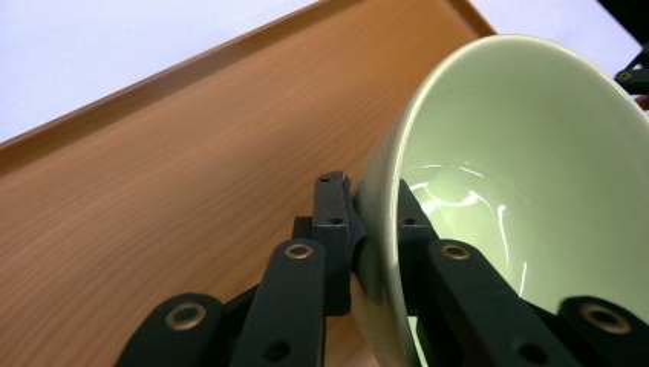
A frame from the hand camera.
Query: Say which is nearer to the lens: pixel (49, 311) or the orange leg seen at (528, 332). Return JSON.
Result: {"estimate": null}
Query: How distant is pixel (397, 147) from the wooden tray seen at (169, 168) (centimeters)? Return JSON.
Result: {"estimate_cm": 13.1}
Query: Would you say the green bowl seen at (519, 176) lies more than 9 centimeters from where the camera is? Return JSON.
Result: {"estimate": true}
